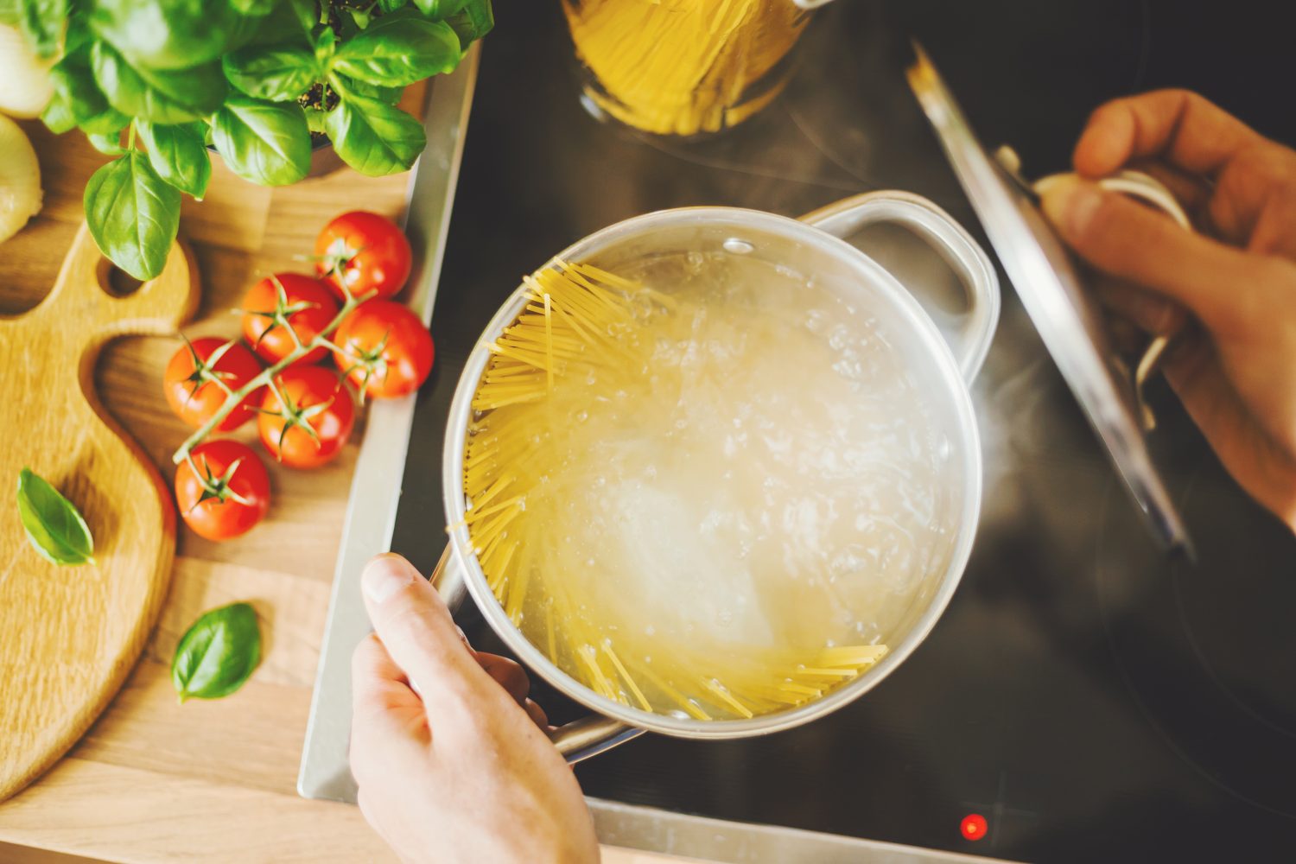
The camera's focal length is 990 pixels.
Operator: Distance, the stainless steel pot at (x=904, y=336) to the red tomato at (x=222, y=490)? Roughly is fine. Use a full sentence.
Robot: The direct distance between the stainless steel pot at (x=904, y=336) and the red tomato at (x=222, y=490) works out to 274 mm.
Operator: the depth at the red tomato at (x=222, y=490)? Roughly is fine. Use a full sentence.
Robot: The scene depth at the red tomato at (x=222, y=490) is 390 mm.
Operator: Check: the cherry tomato at (x=306, y=416) nearer than 600 mm to camera? (yes/no)
Robot: Yes
Operator: In this image, is the stainless steel pot over 270 mm away from the camera? (yes/no)
Robot: Yes
